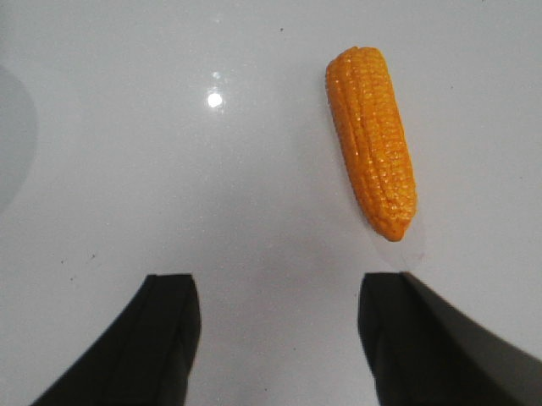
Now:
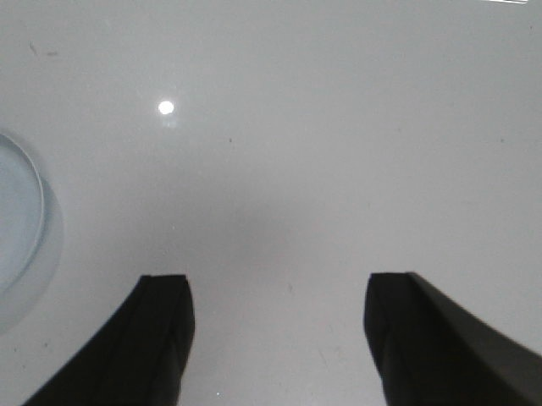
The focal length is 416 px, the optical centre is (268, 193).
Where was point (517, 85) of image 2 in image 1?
out of view
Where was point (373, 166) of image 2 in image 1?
[452, 44]
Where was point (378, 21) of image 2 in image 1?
out of view
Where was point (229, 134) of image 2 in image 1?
[280, 25]
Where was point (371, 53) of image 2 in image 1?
out of view
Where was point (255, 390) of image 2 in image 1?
[324, 293]
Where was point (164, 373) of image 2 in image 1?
on the gripper
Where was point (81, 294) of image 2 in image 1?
[128, 197]
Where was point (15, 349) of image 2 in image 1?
[61, 255]
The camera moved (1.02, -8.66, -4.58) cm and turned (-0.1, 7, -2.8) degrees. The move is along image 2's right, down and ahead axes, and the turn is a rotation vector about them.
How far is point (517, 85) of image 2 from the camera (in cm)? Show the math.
In image 1: out of view, so can't triangulate
Depth ≈ 42.7 cm
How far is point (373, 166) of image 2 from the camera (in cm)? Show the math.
In image 1: (452, 44)
Lens distortion: small
Without the rotation = (452, 44) rotated by (0.1, -7, 2.8) degrees = (401, 58)
Shift in y = 58 - 166 = -108 px
Pixels from centre = 58 - 193 = -135 px
Depth = (focal length × move down - pixels from centre × move ahead) / shift = (416 × (-8.66) - (-135) × (-4.58)) / (-108) = (-3602.56 - 618.3) / (-108) = -4220.86 / (-108) = 39.1 cm
